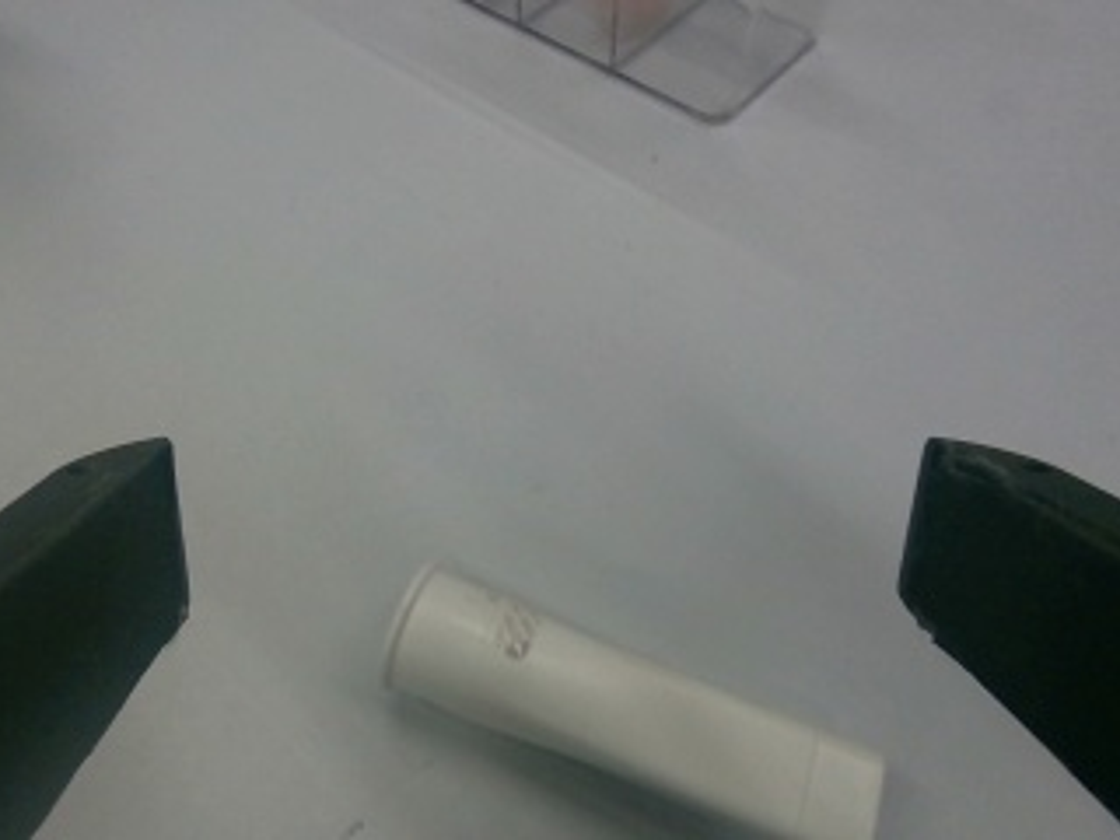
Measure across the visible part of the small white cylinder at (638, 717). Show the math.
Real size ≈ 2.0 cm
Edges: (615, 774), (659, 668)
Size in the image = sqrt((659 - 615)^2 + (774 - 668)^2) = 115 px
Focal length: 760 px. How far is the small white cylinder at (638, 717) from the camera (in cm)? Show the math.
Depth = focal length * real size / size in the image = 760 * 2.0 / 115 = 13.2 cm
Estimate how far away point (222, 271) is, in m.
0.22
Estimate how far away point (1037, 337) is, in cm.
18.8
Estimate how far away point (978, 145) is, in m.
0.22
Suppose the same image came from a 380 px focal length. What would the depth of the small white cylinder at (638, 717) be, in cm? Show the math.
Depth = focal length * real size / size in the image = 380 * 2.0 / 115 = 6.6 cm
